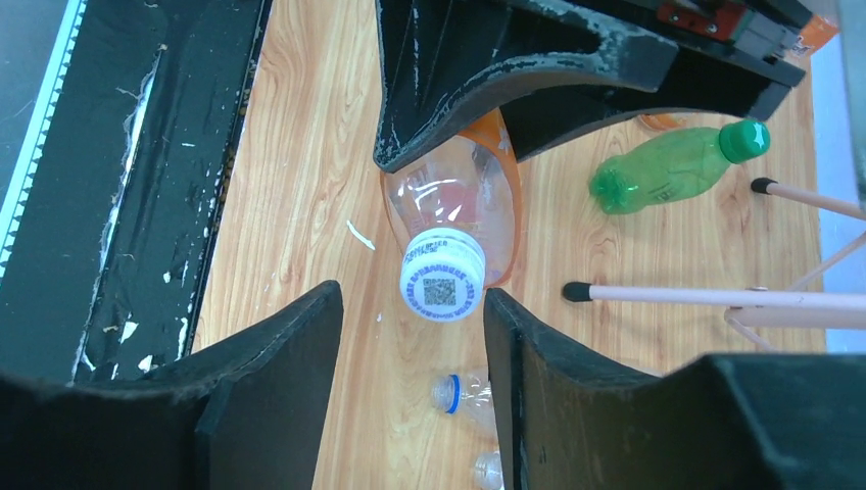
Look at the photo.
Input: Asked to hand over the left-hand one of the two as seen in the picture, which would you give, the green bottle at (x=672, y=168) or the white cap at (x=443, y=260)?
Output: The white cap
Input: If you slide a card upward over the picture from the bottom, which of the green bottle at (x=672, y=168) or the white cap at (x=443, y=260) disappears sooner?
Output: The white cap
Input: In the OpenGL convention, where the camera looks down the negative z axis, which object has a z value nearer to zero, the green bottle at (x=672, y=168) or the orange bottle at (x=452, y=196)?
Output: The orange bottle
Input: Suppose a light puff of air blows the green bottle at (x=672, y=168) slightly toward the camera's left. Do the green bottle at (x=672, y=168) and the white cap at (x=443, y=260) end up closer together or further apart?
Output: Closer together
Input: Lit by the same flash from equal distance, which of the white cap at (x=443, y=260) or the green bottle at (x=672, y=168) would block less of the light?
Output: The white cap
